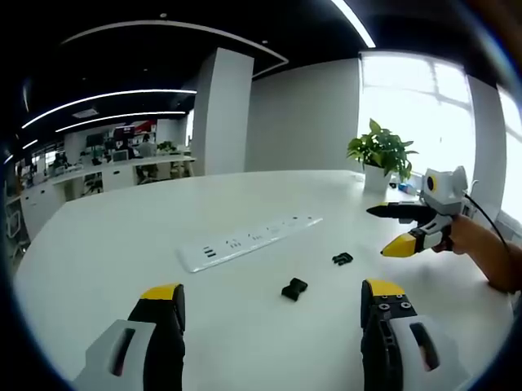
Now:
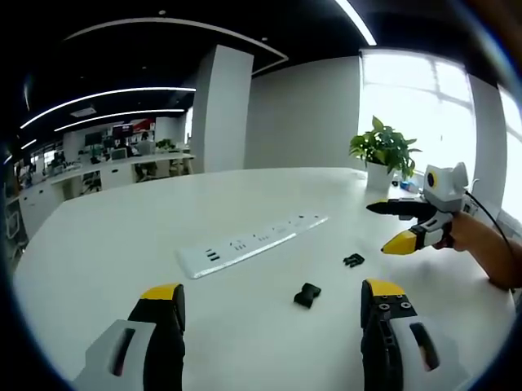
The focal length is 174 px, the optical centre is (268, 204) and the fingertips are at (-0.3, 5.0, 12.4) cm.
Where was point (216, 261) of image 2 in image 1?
[213, 258]
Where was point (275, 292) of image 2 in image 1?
[266, 287]
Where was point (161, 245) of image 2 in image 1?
[162, 243]
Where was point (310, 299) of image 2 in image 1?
[296, 292]
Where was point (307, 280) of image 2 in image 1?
[295, 275]
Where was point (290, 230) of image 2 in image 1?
[284, 231]
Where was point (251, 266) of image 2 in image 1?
[245, 263]
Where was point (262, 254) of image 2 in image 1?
[256, 251]
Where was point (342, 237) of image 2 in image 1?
[334, 238]
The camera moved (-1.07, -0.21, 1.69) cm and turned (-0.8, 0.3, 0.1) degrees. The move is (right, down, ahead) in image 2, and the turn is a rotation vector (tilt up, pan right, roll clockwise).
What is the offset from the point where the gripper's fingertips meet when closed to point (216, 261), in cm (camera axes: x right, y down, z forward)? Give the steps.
Same point in image 1: (213, 258)
Lens distortion: small
Without the rotation = (213, 258) rotated by (0.8, -0.3, -0.1) degrees = (212, 256)
Shift in y = 256 - 261 = -5 px, too small to triangulate
Depth by eye ≈ 20.5 cm
Right of the camera ≈ -6.6 cm
Down from the camera ≈ 7.3 cm
Offset = (right, down, depth) - fingertips = (-6.6, 7.3, 20.5) - (-0.3, 5.0, 12.4) = (-6.3, 2.3, 8.1) cm
Between the fingers? no
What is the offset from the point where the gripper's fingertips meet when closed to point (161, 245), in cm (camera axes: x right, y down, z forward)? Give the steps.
Same point in image 1: (162, 243)
Lens distortion: too large to triangulate
Depth by eye ≈ 21.9 cm
Right of the camera ≈ -16.2 cm
Down from the camera ≈ 6.1 cm
Offset = (right, down, depth) - fingertips = (-16.2, 6.1, 21.9) - (-0.3, 5.0, 12.4) = (-15.9, 1.1, 9.5) cm
Between the fingers? no
